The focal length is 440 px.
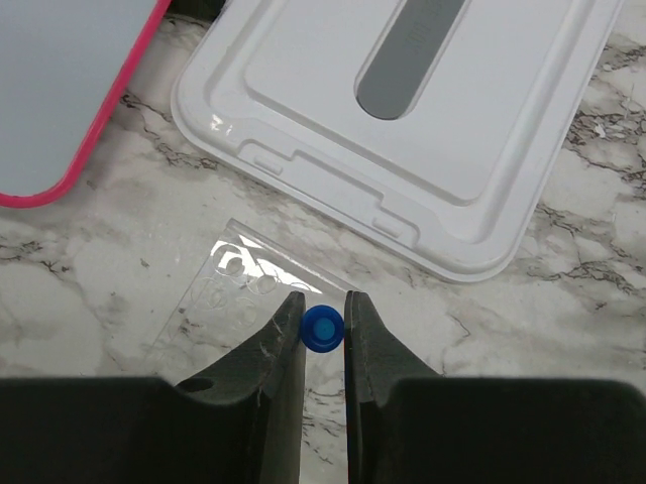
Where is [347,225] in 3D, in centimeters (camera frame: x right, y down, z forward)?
(1.4, -0.9, 24.0)

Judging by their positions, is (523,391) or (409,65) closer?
(523,391)

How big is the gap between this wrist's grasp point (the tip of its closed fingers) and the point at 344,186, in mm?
107

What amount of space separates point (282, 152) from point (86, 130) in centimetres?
10.0

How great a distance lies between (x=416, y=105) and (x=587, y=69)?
0.12m

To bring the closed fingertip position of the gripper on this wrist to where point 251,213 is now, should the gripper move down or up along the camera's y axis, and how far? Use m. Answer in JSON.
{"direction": "up", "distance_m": 0.037}

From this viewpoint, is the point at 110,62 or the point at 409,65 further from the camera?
the point at 409,65

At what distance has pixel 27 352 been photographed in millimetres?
231

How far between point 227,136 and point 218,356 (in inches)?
4.63

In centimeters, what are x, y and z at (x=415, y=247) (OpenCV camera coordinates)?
(5.0, 0.3, 23.5)

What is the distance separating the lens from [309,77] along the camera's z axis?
25.0 centimetres

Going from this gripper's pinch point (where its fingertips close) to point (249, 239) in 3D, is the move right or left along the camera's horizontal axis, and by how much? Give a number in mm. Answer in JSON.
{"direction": "left", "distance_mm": 43}

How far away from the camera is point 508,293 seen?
0.808 ft

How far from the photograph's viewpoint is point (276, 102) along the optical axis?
245 millimetres

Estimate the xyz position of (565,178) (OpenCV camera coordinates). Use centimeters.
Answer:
(15.1, -3.9, 26.1)

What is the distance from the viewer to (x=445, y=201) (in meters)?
0.24

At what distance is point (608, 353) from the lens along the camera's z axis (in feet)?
0.79

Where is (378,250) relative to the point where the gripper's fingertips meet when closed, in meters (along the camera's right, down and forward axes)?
(0.029, -0.016, 0.099)

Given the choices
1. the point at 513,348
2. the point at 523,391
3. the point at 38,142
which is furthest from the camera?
the point at 513,348

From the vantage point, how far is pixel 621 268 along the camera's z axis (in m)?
0.25

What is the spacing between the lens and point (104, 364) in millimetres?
232

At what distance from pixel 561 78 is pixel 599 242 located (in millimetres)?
103

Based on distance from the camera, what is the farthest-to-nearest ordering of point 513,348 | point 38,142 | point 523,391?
point 513,348 > point 38,142 > point 523,391

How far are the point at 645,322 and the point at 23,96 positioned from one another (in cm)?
35.2

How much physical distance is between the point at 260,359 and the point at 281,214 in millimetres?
167

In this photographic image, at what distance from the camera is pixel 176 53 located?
0.27 meters
